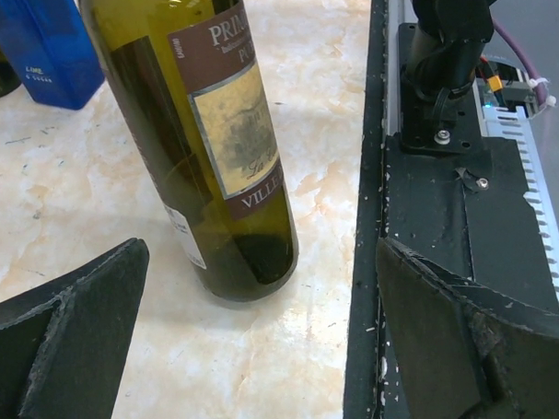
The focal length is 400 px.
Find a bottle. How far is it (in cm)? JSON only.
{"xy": [165, 22], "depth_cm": 16.2}
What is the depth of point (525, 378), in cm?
6.6
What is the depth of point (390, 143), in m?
0.363
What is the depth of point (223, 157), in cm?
19.8
